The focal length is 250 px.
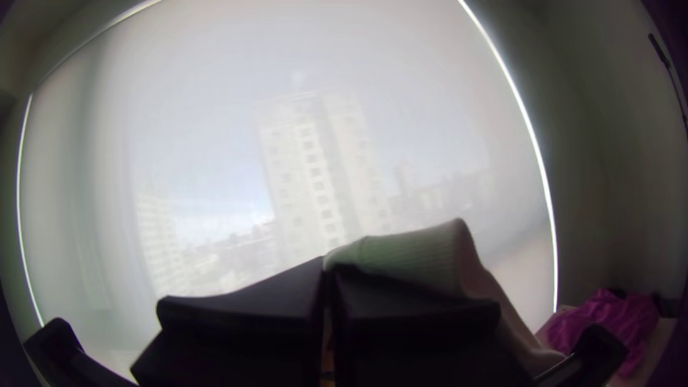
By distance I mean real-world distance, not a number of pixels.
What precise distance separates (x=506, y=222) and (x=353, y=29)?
721 mm

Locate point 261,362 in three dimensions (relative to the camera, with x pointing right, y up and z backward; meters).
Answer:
(-0.012, -0.029, -0.036)

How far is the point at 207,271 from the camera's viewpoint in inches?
19.53

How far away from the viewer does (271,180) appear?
540mm

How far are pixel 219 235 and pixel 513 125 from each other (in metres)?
0.921

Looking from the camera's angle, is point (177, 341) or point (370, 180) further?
point (370, 180)

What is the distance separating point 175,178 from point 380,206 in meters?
0.493

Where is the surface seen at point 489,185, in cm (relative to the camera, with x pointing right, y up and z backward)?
(46.3, 3.5, -59.5)

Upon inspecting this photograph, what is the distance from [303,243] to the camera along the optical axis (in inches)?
21.03

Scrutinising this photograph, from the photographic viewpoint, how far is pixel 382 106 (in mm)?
584

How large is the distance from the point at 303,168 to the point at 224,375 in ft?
1.739

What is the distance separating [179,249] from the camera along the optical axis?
0.493 metres

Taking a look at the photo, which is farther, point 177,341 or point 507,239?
point 507,239

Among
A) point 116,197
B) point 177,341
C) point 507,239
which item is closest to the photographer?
point 177,341

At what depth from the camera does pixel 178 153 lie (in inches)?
20.36

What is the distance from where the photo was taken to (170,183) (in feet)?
1.661

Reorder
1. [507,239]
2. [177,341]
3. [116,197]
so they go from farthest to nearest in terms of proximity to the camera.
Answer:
[507,239], [116,197], [177,341]

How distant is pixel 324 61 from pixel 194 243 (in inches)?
21.66

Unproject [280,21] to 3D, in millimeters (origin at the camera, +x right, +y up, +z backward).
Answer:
(-134, 516, -577)

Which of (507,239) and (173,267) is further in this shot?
(507,239)

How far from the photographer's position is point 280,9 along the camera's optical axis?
0.581 meters

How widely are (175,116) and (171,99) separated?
0.060m

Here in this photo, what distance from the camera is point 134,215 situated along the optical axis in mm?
483
